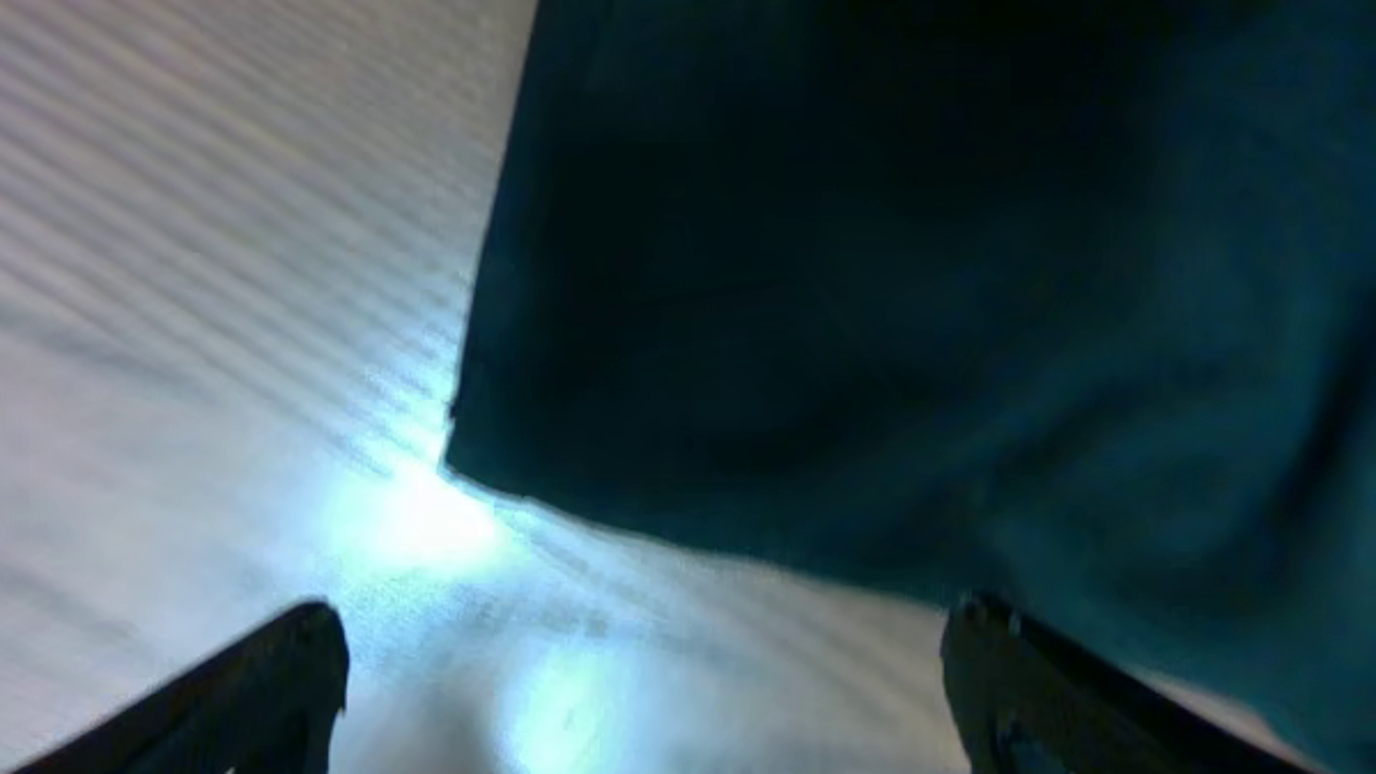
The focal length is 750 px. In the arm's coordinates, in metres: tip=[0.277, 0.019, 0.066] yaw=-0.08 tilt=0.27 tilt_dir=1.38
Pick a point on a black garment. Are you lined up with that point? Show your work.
Black garment: pixel (924, 324)
Going straight down, the gripper lands at: (632, 458)
Gap right in the picture ~ 0.065 m
Gap up in the picture ~ 0.031 m
Picture right, in the arm's axes = (cos(yaw), sin(yaw)) = (cos(-0.08), sin(-0.08)) = (0.997, -0.080)
Picture up, in the arm's axes = (-sin(yaw), cos(yaw)) = (0.080, 0.997)
Move = gap right * picture right + gap up * picture up = 0.065 * (0.997, -0.080) + 0.031 * (0.080, 0.997) = (0.067, 0.026) m
Goal = tip + move = (0.277, 0.019) + (0.067, 0.026) = (0.344, 0.045) m
Length of the move = sqrt(0.067**2 + 0.026**2) = 0.072 m
Lined up (within 0.02 m)? 0.072 >= 0.02, so no
